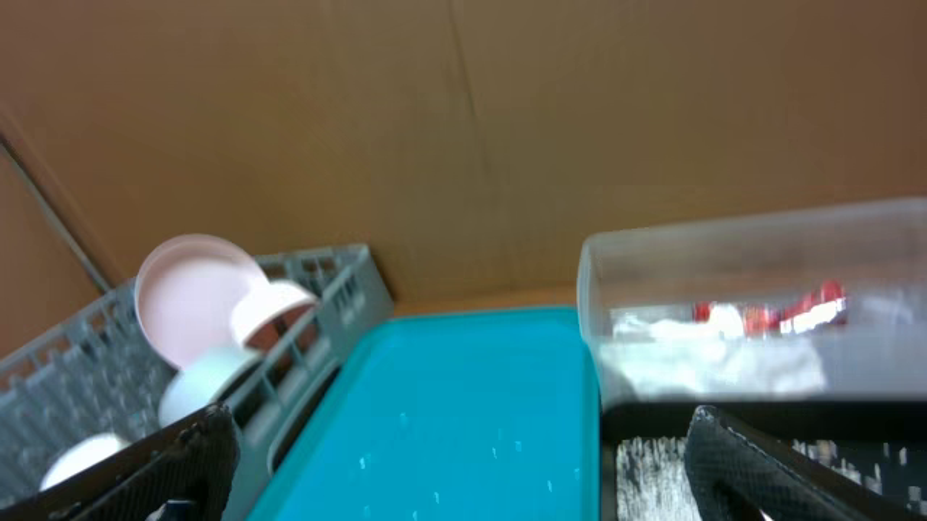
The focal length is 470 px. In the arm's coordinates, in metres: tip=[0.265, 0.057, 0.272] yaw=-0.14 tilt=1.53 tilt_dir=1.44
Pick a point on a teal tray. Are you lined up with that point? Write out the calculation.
Teal tray: pixel (449, 434)
Where the gripper would land, going straight down: below the picture
Offset right in the picture ≈ -0.081 m
Offset up in the picture ≈ 0.262 m
Picture right, in the arm's axes = (cos(yaw), sin(yaw)) = (cos(-0.14), sin(-0.14)) = (0.990, -0.140)
Picture up, in the arm's axes = (-sin(yaw), cos(yaw)) = (0.140, 0.990)
Move = offset right * picture right + offset up * picture up = -0.081 * (0.990, -0.140) + 0.262 * (0.140, 0.990) = (-0.044, 0.271) m
Goal = tip + move = (0.265, 0.057) + (-0.044, 0.271) = (0.221, 0.328) m
Distance to move = sqrt((-0.044)^2 + 0.271^2) = 0.275 m
Lined up (within 0.02 m)? 0.275 >= 0.02, so no
